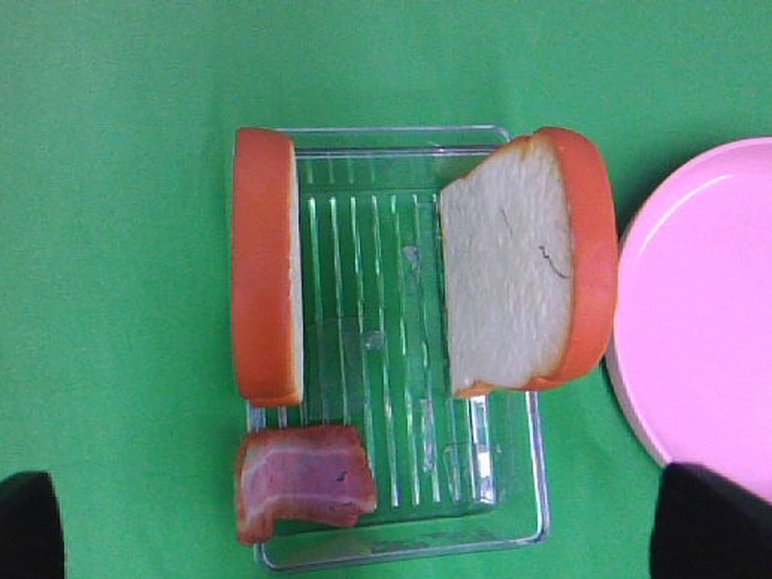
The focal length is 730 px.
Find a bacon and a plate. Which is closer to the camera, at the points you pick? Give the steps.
Bacon: at (297, 473), depth ≈ 36.3 cm
Plate: at (723, 354), depth ≈ 40.8 cm
Depths: 36.3 < 40.8
Closer to the camera: bacon
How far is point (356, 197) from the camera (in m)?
0.386
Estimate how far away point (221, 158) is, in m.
0.376
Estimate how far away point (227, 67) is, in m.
0.382
